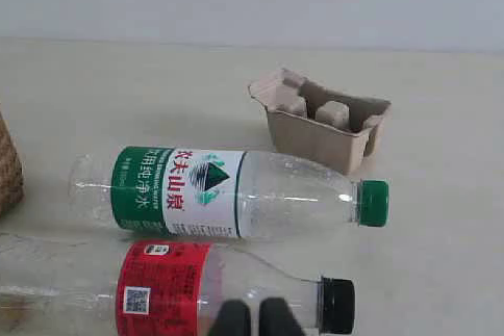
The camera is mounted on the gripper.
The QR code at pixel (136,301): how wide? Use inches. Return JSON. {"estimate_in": 0.6}
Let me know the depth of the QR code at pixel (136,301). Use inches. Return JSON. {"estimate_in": 11.0}
